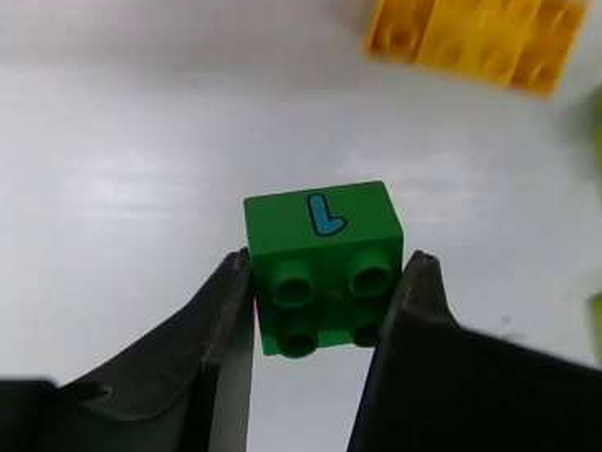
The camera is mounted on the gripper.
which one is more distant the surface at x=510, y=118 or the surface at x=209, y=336 The surface at x=510, y=118
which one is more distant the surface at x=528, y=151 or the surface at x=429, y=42 The surface at x=528, y=151
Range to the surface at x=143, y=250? Approximately 22.0 cm
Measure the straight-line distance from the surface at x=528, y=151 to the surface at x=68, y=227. Approximately 15.9 cm
